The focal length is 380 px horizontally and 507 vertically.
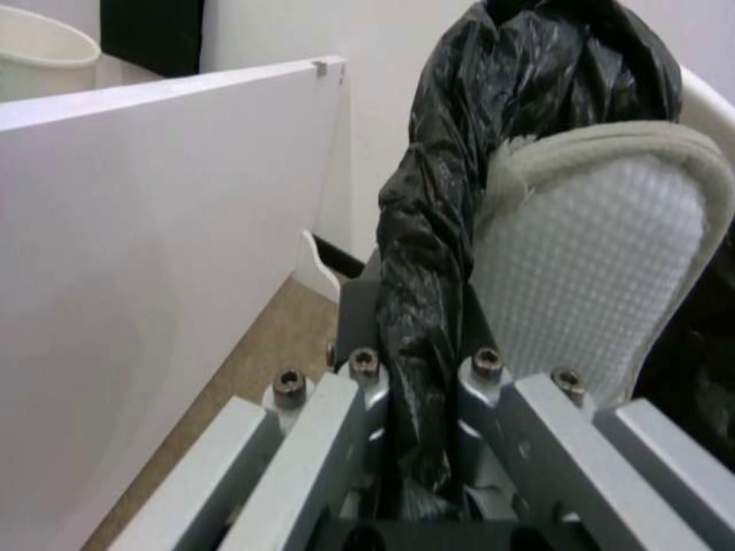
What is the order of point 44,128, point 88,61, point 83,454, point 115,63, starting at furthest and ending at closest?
1. point 115,63
2. point 88,61
3. point 83,454
4. point 44,128

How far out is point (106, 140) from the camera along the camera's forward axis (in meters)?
0.308

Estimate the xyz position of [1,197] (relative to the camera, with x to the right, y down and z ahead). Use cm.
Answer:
(-24.0, -3.8, 24.3)

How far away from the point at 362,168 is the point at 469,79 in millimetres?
855

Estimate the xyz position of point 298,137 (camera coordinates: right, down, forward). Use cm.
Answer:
(-13.2, -20.1, 72.3)

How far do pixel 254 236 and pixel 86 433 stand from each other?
1.122ft

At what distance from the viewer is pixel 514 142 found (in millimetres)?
129

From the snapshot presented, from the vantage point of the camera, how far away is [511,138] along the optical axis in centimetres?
12.8

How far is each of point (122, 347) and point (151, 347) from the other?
0.179 ft

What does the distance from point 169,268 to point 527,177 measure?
433mm

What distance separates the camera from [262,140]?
1.907 feet

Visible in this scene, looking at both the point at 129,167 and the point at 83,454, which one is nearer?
the point at 129,167

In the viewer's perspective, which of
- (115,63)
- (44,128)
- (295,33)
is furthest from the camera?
(115,63)

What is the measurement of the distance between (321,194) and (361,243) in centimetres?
14.6

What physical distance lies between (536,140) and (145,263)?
40.3 cm

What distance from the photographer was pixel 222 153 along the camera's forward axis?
48.4 cm

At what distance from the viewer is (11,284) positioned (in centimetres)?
26.5

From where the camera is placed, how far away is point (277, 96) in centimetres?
58.9

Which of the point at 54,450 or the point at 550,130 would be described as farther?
the point at 54,450

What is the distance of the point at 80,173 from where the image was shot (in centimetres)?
29.4

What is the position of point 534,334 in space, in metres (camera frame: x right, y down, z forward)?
(0.069, 0.019, 0.153)

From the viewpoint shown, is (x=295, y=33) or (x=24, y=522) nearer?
(x=24, y=522)

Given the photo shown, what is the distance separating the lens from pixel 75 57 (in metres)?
0.829
